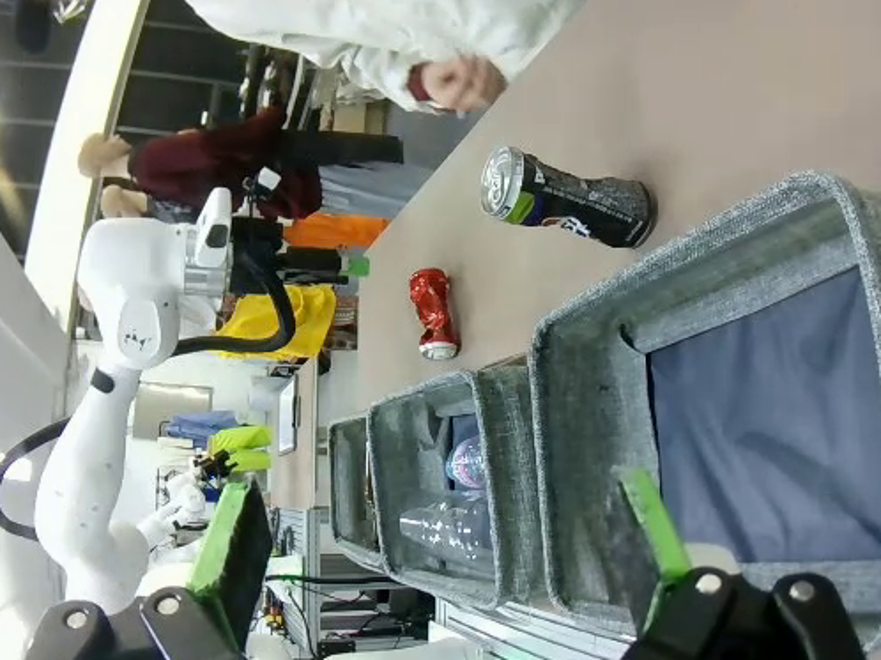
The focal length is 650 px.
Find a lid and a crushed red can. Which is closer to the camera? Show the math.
Lid: pixel (503, 168), depth ≈ 46.3 cm
Crushed red can: pixel (429, 287), depth ≈ 85.6 cm
Comparison: 46.3 < 85.6
Closer: lid
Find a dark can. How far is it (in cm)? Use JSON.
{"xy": [609, 211], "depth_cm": 47.1}
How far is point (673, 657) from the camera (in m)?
0.081
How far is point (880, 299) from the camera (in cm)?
21.8
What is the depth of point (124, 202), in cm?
249.2
